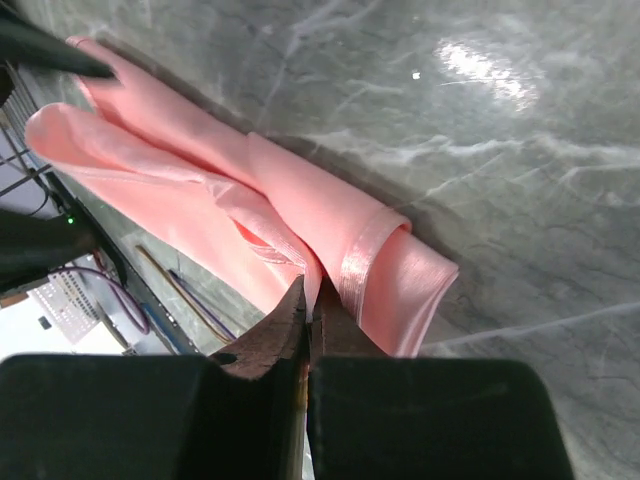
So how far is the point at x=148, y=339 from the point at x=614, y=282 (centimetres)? 66.6
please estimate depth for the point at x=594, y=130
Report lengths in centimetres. 7.5
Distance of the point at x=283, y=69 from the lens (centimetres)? 12.8
